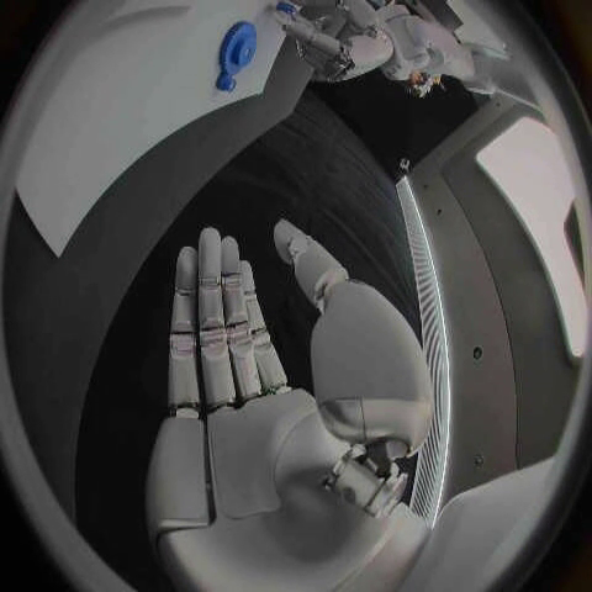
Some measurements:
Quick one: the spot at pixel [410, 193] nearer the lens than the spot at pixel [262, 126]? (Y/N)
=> N.
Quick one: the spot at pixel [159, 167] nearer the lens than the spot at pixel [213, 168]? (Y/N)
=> Y.
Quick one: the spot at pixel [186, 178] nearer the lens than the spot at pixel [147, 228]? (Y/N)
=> N.
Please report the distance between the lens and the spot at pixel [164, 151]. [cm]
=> 13.6 centimeters.
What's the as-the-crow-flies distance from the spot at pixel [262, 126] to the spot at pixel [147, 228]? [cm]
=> 39.8 centimeters.
